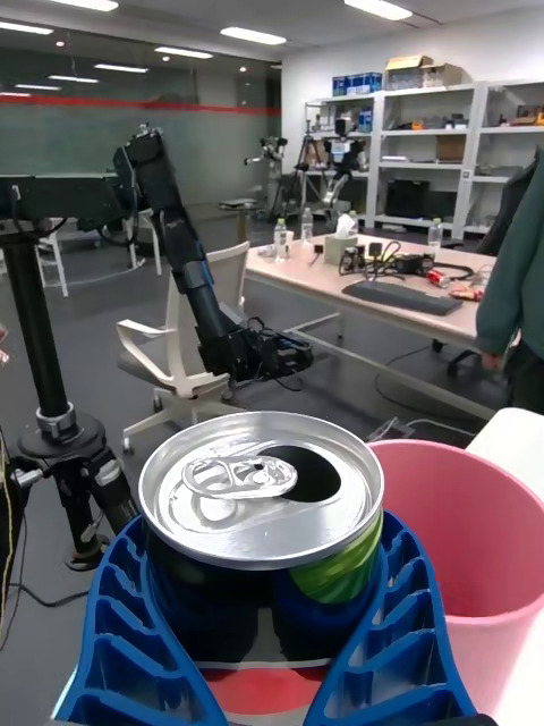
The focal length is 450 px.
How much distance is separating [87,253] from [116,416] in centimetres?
431.6

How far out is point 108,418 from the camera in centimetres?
237.3

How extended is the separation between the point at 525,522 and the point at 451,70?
7.111m

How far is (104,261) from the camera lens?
5.477 m

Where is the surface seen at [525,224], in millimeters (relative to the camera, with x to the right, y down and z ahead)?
(554, -306, 961)

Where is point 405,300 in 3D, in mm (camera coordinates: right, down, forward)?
(496, -239, 1636)

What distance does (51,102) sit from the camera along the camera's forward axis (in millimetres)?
6005

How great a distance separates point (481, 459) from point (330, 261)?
6.364 ft

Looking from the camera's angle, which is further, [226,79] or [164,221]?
[226,79]

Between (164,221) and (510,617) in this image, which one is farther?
(164,221)

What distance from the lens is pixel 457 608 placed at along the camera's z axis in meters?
0.379

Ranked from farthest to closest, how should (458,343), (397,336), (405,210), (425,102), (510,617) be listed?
(405,210) > (425,102) > (397,336) > (458,343) > (510,617)

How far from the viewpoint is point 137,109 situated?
21.590 feet

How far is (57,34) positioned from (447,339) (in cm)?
698.4

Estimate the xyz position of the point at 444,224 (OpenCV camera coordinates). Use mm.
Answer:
(2569, -2075, 6529)

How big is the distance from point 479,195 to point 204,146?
430.9 cm

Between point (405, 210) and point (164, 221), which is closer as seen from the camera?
point (164, 221)

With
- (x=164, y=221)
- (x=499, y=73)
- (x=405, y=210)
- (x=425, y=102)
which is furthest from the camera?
(x=405, y=210)

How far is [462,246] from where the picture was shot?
18.932ft

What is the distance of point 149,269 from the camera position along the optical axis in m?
5.213

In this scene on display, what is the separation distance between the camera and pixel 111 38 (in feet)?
20.031

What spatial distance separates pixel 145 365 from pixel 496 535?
1645 mm

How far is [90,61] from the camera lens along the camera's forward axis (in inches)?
240.34
